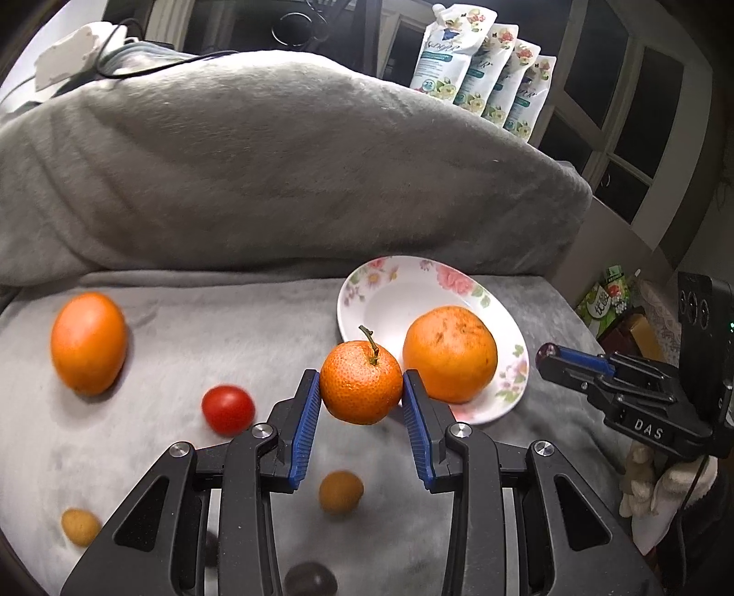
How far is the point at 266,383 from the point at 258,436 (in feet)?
0.379

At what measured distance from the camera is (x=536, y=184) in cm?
28.1

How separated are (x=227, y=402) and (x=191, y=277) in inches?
5.72

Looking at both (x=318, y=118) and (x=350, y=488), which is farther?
(x=318, y=118)

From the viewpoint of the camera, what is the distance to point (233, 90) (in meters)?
0.132

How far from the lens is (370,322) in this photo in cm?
23.3

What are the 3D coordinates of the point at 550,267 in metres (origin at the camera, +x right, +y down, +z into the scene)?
(0.335, -0.066, 0.417)

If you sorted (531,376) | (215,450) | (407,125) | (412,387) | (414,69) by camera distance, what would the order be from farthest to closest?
(414,69), (531,376), (407,125), (412,387), (215,450)

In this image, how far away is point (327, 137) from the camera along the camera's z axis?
177 millimetres

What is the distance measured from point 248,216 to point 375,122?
12.3 cm

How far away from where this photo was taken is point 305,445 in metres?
0.084

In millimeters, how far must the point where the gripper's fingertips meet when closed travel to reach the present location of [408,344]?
71

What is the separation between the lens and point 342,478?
13.3cm

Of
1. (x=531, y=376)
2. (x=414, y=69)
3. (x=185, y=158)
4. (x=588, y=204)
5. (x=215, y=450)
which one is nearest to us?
(x=215, y=450)

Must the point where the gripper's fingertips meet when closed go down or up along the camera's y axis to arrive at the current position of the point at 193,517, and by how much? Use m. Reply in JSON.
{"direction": "down", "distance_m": 0.021}

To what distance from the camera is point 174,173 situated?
155 millimetres

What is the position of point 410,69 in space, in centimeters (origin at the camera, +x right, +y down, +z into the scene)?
(8.8, -42.5, 37.2)

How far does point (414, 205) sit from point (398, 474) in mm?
223

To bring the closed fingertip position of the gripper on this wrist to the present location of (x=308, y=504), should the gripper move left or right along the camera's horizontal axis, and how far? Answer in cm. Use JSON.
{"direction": "left", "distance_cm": 3.0}

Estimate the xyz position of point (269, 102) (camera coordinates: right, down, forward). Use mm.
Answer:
(-62, -137, 146)

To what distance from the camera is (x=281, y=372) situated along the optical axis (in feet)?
0.632

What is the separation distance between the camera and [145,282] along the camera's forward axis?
0.684 feet

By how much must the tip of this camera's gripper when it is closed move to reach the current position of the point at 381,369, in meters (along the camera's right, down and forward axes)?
(0.008, -0.009, -0.020)

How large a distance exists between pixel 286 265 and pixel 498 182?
0.243 metres

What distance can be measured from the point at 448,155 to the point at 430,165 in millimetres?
22

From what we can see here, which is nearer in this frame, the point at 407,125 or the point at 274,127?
the point at 274,127
